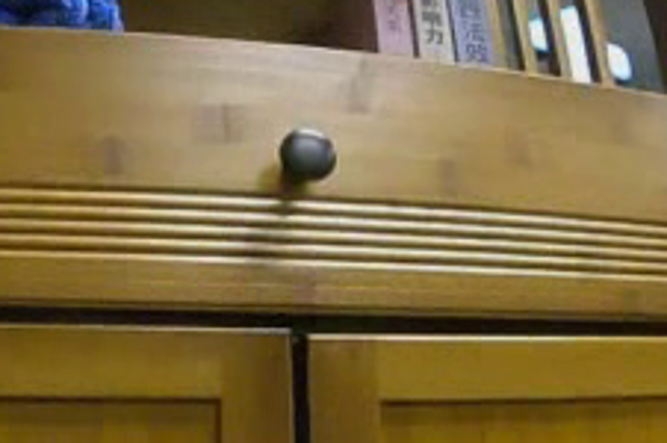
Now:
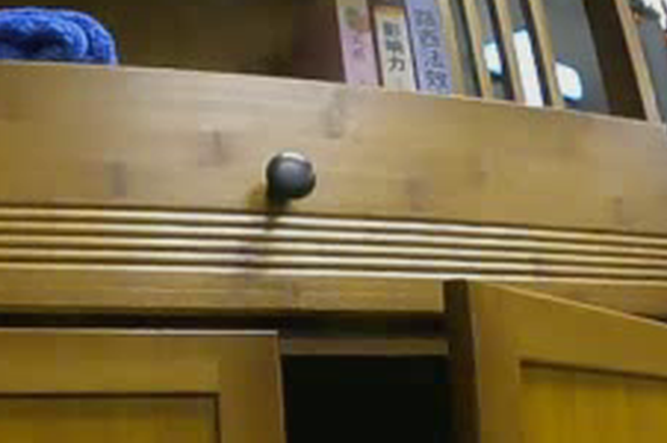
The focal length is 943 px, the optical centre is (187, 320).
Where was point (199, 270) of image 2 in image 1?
[203, 259]
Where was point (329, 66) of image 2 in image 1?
[360, 38]
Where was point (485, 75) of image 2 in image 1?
[529, 51]
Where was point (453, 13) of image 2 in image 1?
out of view
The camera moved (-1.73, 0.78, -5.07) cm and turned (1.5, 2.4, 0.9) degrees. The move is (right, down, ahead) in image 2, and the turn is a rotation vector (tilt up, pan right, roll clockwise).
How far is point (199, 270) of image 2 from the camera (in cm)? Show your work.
In image 1: (203, 259)
Lens distortion: too large to triangulate
Estimated depth ≈ 47.0 cm
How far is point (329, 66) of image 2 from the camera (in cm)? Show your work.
In image 1: (360, 38)
Lens distortion: too large to triangulate
Estimated depth ≈ 87.1 cm
